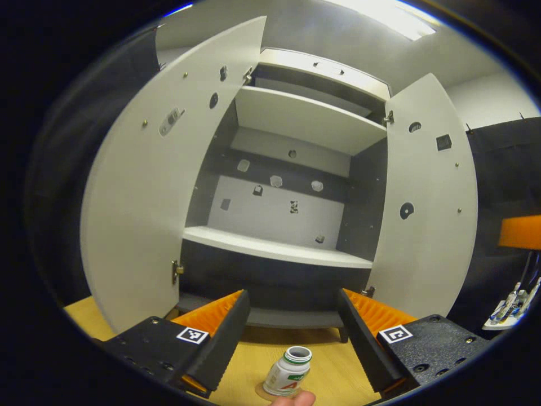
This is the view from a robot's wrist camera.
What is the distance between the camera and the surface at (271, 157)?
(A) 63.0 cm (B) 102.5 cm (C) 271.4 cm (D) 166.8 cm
A
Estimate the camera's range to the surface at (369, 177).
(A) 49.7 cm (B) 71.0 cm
A
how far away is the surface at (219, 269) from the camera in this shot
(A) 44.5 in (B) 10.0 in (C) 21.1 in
C
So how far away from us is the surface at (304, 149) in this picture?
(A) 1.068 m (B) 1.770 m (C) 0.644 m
C
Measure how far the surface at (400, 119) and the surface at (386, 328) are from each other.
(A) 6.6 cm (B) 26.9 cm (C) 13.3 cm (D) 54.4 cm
D
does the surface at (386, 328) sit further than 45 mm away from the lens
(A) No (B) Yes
B
